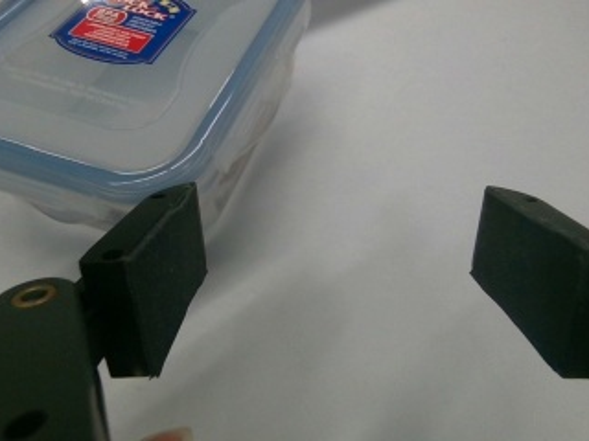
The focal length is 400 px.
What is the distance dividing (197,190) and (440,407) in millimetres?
98

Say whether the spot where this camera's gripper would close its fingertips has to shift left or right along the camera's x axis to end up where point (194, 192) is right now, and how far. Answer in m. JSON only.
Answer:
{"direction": "left", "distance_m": 0.037}

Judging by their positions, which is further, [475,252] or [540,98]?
[540,98]

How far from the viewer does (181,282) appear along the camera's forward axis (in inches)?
3.55

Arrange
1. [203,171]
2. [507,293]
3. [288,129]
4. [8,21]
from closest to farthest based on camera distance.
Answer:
1. [507,293]
2. [203,171]
3. [8,21]
4. [288,129]

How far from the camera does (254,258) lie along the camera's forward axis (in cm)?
14.6

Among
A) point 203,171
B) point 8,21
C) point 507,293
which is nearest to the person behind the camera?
point 507,293

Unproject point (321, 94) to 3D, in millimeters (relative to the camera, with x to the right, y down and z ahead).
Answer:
(13, -60, 189)

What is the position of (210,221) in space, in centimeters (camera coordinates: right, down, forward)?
(-3.0, 0.0, 14.6)

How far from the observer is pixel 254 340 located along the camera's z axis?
0.428 feet

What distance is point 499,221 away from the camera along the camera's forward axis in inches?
3.61

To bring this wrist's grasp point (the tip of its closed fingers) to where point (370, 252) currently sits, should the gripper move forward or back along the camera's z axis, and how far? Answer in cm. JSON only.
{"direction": "forward", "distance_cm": 4.0}

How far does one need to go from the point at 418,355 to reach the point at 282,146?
0.099m

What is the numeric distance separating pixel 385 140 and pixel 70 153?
0.121 metres

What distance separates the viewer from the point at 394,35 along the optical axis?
8.34 inches

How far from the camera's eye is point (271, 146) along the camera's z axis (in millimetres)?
172

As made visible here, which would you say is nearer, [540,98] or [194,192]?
[194,192]

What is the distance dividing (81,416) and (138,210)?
46 mm

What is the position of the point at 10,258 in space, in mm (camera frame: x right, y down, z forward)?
(-100, 13, 145)

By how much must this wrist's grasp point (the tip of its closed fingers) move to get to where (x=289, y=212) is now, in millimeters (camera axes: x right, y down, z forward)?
(-11, 1, 48)

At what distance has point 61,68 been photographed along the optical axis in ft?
0.405

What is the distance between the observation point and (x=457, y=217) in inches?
6.13

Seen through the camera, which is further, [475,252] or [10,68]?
[10,68]

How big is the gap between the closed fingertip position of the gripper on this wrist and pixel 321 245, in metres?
0.043

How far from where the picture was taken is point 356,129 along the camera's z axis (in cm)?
17.8

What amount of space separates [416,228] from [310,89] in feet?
0.281
